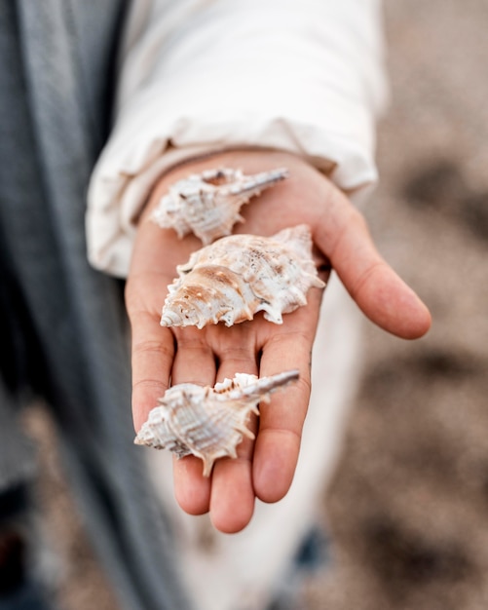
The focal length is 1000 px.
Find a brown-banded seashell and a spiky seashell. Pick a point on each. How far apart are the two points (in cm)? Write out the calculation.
Brown-banded seashell: at (208, 417), depth ≈ 41.6 cm
Spiky seashell: at (243, 279), depth ≈ 46.6 cm
Difference in the image plane ≈ 6.0 cm
Depth difference = 46.6 - 41.6 = 5.0 cm
Straight-line distance = sqrt(difference in the image plane^2 + depth difference^2) = sqrt(6.0^2 + 5.0^2) = 7.8 cm
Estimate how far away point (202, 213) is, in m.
0.479
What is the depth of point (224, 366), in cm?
43.8
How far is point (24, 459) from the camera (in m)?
0.583
